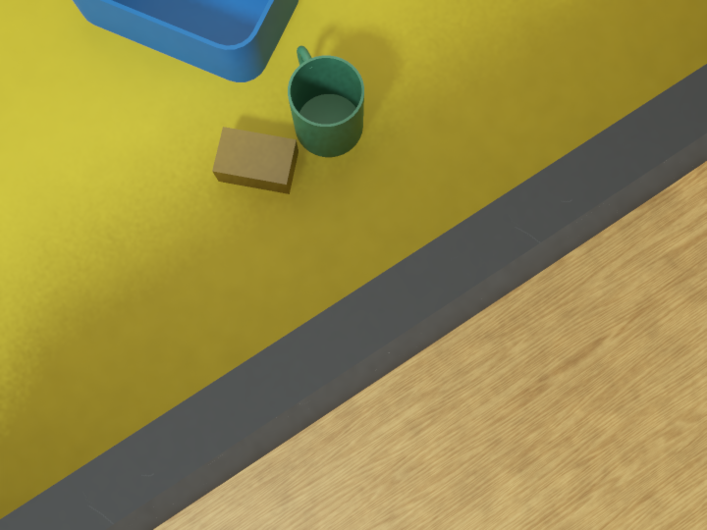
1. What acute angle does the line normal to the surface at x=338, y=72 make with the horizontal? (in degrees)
0 degrees
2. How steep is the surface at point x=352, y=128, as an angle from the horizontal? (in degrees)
90 degrees
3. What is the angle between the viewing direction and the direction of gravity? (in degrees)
11 degrees
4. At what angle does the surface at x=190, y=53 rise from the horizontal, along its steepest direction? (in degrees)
90 degrees
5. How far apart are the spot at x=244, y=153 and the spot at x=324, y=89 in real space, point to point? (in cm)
13.0 cm
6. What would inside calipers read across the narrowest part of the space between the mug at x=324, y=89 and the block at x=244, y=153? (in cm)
0.8 cm
